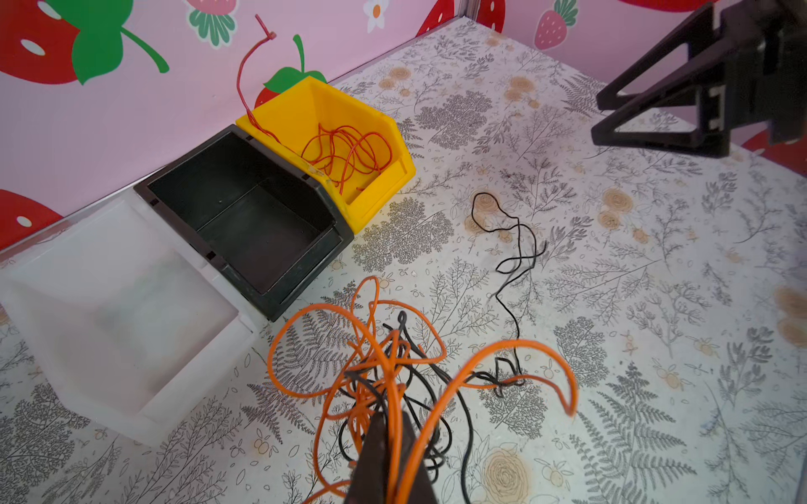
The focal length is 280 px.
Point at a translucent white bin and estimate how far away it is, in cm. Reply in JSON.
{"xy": [130, 305], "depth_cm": 30.1}
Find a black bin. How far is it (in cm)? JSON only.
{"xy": [301, 279], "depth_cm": 28.5}
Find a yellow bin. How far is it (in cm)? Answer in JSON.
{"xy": [375, 196], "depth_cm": 33.2}
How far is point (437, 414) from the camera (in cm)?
9.6
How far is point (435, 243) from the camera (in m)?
0.348
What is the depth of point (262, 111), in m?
0.335
